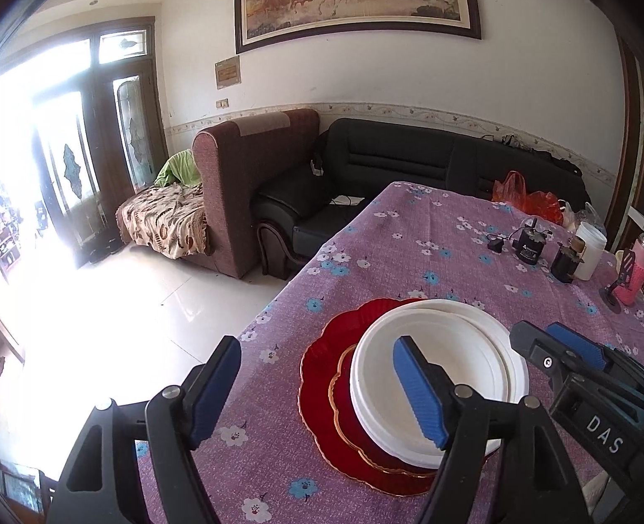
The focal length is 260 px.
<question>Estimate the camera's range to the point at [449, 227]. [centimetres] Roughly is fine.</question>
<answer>51 cm.</answer>
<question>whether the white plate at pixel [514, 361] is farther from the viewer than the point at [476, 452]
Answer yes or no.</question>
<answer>Yes.</answer>
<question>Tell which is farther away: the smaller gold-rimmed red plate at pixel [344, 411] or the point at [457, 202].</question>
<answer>The point at [457, 202].</answer>
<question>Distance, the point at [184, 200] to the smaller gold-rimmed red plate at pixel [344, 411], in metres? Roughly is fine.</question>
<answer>1.96 m.</answer>
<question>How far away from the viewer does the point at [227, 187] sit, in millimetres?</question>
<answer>1185 mm.</answer>
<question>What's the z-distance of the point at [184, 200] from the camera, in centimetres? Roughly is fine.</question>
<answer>171 cm.</answer>
